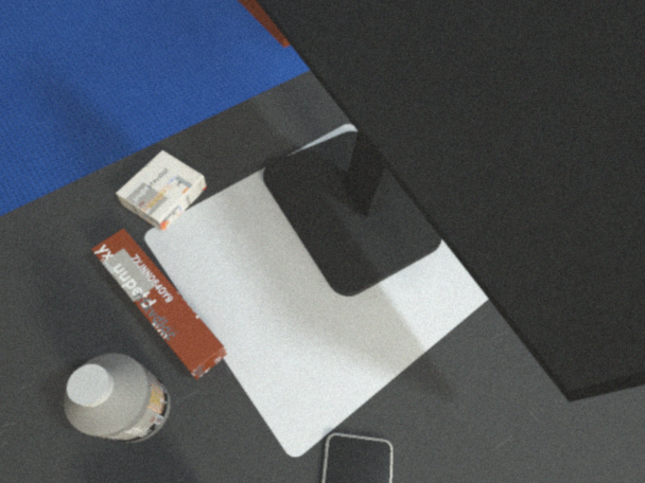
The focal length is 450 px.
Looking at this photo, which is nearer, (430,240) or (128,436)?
(128,436)

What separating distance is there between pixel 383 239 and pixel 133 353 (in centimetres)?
32.5

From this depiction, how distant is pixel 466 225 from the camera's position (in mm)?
395

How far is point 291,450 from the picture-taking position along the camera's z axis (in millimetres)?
465

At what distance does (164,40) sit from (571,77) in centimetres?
169.1

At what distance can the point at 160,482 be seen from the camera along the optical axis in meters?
0.441

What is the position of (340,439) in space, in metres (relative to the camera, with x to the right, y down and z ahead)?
(0.018, 0.207, 0.468)

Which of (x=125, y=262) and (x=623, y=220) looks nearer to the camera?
(x=623, y=220)

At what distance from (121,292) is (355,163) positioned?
0.318 metres

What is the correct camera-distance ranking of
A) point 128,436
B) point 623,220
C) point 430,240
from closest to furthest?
1. point 623,220
2. point 128,436
3. point 430,240

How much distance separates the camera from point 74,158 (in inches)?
54.12

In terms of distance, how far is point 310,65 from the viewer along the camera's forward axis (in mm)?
521

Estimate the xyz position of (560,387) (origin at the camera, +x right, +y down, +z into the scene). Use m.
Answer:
(0.202, 0.124, 0.379)

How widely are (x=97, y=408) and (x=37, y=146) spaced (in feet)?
4.305

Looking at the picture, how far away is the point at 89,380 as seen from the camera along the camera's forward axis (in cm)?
34.5

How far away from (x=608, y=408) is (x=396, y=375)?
0.251 m

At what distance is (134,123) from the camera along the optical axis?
145.8cm

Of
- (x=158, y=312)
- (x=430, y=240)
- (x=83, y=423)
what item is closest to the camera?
(x=83, y=423)

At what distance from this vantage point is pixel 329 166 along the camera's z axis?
0.624 meters

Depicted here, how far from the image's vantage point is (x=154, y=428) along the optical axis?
0.444 metres

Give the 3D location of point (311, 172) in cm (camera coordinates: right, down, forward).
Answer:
(-1.5, -9.6, 61.7)

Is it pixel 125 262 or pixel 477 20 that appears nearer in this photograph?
pixel 477 20

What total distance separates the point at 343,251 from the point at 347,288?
5.0 centimetres
